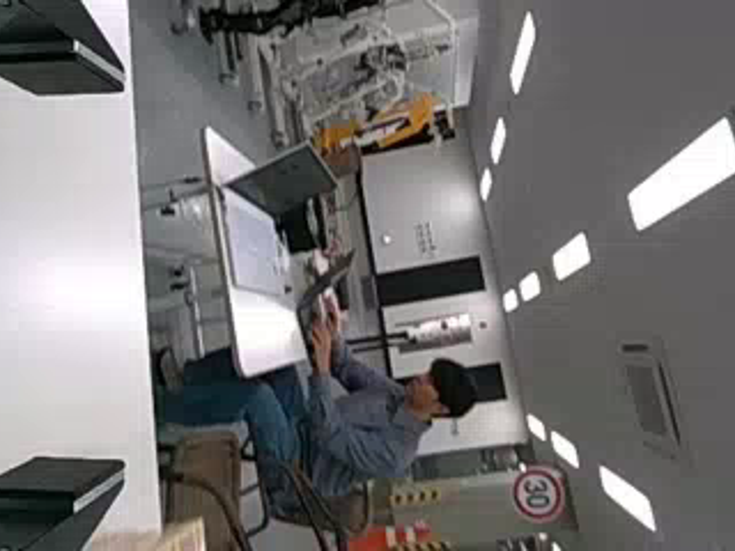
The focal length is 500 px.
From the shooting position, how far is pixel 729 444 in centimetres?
290.5

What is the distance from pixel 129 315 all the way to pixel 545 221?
19.678 ft

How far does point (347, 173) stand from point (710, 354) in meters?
3.207

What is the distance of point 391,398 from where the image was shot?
6.372 ft

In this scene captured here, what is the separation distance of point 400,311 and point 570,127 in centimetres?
588.7

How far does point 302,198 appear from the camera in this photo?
145.8 centimetres

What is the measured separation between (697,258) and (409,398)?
2.089m

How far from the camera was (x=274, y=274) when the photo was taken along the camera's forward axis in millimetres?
1440

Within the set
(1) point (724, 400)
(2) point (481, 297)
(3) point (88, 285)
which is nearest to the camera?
(3) point (88, 285)

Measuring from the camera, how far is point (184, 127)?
2.746 metres

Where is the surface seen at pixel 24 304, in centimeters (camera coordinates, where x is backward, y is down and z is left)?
(-40.8, 2.4, 28.4)

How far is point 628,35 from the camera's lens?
3.203 m

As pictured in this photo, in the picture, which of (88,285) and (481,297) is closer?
(88,285)

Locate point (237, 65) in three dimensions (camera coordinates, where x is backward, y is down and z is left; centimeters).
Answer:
(-373.9, -158.7, 97.9)

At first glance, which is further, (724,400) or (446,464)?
(446,464)

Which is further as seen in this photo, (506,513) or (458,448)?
(458,448)

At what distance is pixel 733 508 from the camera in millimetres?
2977

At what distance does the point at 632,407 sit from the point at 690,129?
253.1 cm

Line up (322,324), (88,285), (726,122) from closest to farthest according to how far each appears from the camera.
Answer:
(88,285) → (322,324) → (726,122)

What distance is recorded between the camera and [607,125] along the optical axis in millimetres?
3796

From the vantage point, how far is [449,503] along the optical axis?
7.356 meters

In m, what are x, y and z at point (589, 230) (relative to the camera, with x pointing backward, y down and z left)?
(-4.593, -0.413, -2.044)

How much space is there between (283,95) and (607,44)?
112.36 inches
